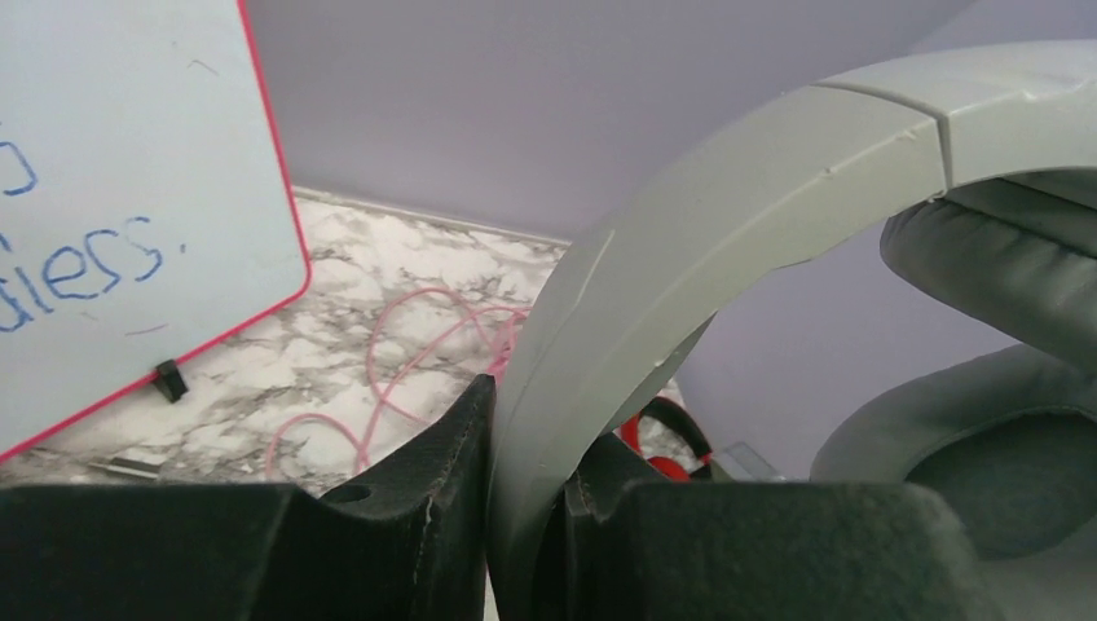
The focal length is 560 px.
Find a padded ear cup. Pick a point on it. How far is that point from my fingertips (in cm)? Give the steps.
Where the fingertips would meet: pixel (526, 388), depth ≈ 14.9 cm
Padded ear cup: pixel (992, 246), depth ≈ 9.7 cm
Forward = object depth - fingertip depth = 9.7 - 14.9 = -5.2 cm
Right of the fingertips ≈ 8.4 cm
Down from the fingertips ≈ -3.1 cm
Total distance = sqrt(forward^2 + right^2 + down^2) = sqrt((-5.2)^2 + 8.4^2 + (-3.1)^2) = 10.4 cm
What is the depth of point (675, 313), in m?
0.074
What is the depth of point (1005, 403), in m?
0.146
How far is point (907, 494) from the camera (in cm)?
3.5
